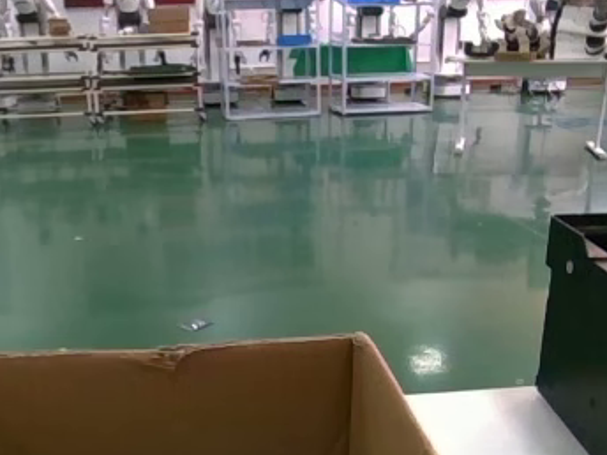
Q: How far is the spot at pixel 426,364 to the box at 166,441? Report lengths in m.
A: approximately 1.93 m
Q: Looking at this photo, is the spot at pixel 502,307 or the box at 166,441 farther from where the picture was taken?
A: the spot at pixel 502,307
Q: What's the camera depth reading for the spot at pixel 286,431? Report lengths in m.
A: approximately 0.41 m
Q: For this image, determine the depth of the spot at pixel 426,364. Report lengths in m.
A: approximately 2.25 m
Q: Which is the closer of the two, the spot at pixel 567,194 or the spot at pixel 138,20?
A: the spot at pixel 567,194
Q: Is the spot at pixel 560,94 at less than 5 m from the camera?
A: no
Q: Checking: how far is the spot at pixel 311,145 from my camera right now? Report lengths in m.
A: approximately 5.28 m
